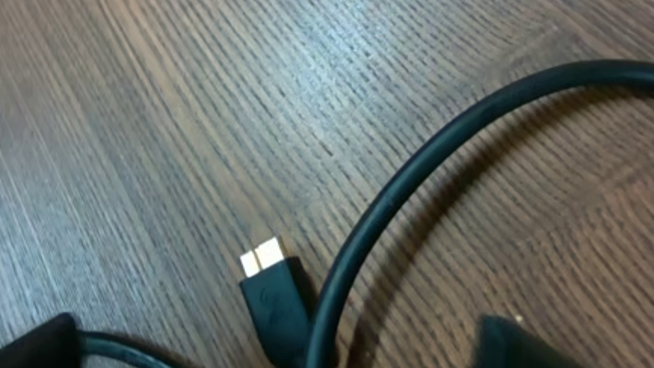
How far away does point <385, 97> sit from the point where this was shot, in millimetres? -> 128 mm.
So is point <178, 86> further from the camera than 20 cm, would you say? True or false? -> False.
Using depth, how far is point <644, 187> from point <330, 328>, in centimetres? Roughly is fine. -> 7 cm.
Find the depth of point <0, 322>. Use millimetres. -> 134 mm.
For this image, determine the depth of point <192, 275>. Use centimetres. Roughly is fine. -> 13 cm.
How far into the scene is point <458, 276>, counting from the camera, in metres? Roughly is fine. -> 0.11 m.
